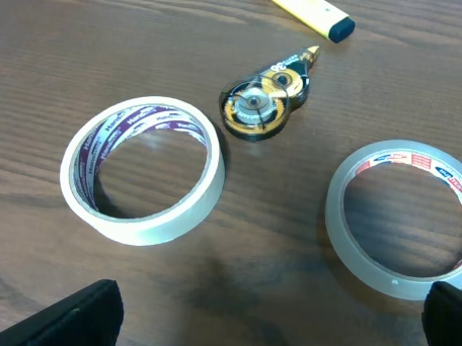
**How far should the jaws open to grab the white tape roll at (142, 114)?**
It measures about 8.8 centimetres.

**What's the range from the camera to the white tape roll at (142, 114)?**
21.3 centimetres or so.

**Estimate how far the yellow highlighter at (333, 16) lies from the white tape roll at (142, 114) in the physical scene.**
~16.8 centimetres

